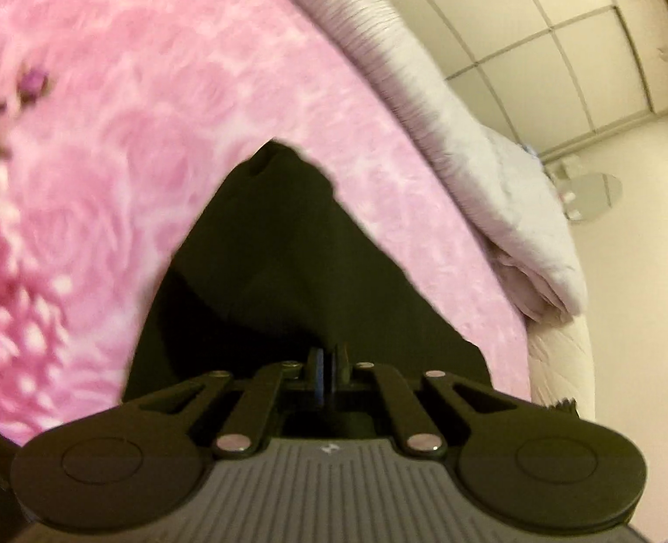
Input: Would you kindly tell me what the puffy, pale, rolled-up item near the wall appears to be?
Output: A folded quilt or duvet
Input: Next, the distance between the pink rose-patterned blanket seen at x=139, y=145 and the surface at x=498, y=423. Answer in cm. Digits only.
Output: 30.1
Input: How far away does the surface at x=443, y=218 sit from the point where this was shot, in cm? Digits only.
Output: 76.0
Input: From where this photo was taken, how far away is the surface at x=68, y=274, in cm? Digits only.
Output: 16.4
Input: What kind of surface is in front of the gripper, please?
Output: It is a pink, flower-patterned fabric surface, apparently a bed.
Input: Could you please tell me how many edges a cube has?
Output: A cube has 12 edges.
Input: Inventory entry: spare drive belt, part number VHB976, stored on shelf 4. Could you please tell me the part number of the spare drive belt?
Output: The part number of the spare drive belt is VHB976.
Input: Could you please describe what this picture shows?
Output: A dark gripper is held over a piece of black fabric lying on a pink floral bed covering, with rolled pale bedding and a light-coloured wall behind it.
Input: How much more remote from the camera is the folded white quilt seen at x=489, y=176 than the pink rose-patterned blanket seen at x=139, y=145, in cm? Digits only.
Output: 63.9
